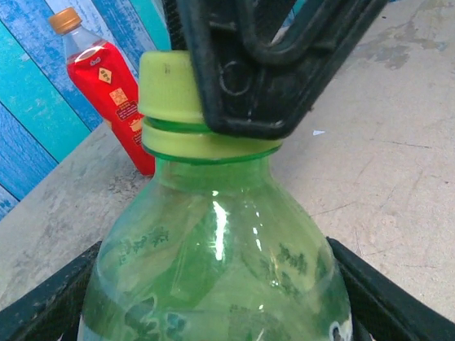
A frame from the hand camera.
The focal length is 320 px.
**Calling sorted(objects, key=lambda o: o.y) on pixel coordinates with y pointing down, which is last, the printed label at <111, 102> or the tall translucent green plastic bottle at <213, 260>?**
the tall translucent green plastic bottle

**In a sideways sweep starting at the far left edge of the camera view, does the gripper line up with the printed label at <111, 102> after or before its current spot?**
before

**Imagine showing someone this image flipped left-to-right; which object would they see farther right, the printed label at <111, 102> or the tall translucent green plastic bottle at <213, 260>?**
the printed label

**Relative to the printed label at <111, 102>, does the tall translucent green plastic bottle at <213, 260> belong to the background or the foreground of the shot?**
the foreground

